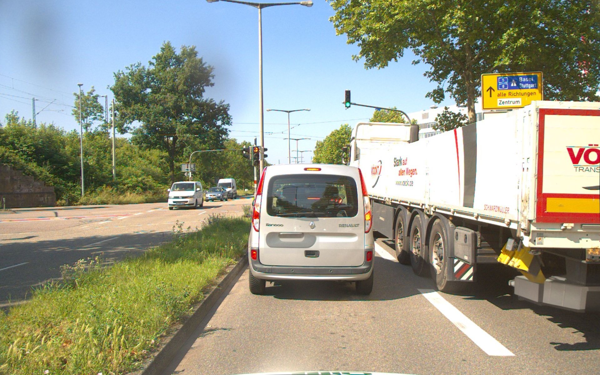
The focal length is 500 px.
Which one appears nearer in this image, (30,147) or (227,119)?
(30,147)

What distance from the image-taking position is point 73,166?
155 feet

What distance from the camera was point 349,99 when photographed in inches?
991

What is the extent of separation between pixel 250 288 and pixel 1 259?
790 cm

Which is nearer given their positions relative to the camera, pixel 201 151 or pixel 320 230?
pixel 320 230

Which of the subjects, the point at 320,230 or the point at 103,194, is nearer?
the point at 320,230

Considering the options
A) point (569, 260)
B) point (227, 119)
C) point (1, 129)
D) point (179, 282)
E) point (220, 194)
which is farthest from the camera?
point (227, 119)

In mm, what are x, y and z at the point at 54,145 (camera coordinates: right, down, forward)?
(-23384, -3460, 47076)

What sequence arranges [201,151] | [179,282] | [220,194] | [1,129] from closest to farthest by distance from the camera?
[179,282], [1,129], [220,194], [201,151]

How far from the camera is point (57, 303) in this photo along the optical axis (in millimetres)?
5354

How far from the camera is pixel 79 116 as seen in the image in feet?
185

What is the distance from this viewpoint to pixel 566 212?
14.4 ft

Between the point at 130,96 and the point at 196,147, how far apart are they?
12.1 meters

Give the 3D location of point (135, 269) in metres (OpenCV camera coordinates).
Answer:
(-2.57, 1.22, 7.65)

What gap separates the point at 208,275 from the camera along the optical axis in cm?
696

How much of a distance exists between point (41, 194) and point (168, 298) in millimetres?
42652

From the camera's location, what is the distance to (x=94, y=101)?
57.0 meters

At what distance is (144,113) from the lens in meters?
70.2

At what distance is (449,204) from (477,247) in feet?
3.63

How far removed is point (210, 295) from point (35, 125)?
48.7 m

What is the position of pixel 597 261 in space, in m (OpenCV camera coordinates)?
(4.08, 1.03, 7.04)

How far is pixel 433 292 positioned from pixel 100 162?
180 feet

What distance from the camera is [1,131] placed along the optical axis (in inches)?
1768
